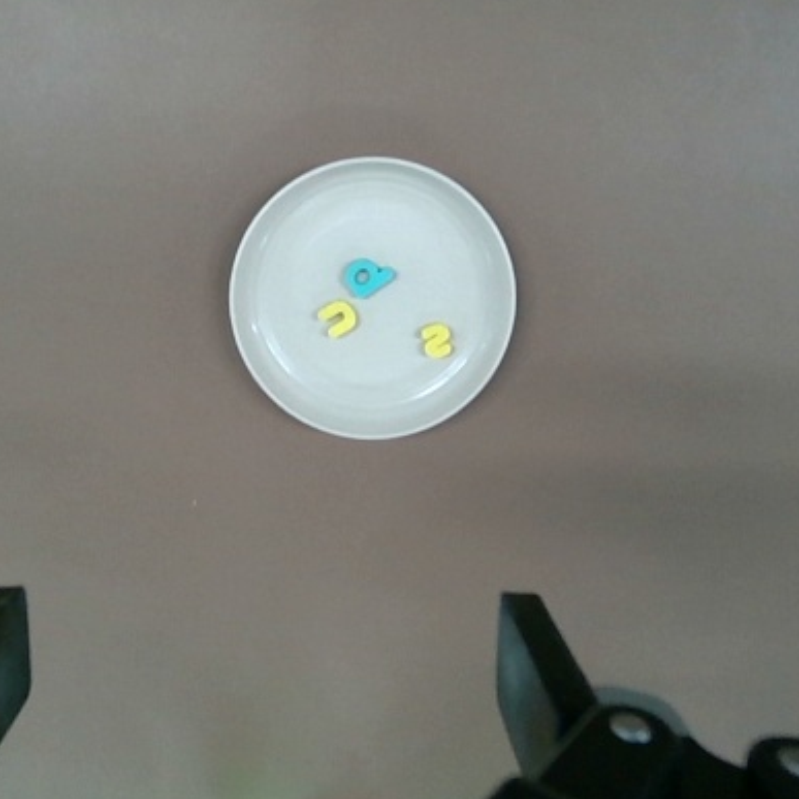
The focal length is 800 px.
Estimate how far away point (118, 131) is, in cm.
56.8
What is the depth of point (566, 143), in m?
0.549
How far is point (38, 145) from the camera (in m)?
0.574
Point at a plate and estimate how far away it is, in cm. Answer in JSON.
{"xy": [374, 238], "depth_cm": 56.5}
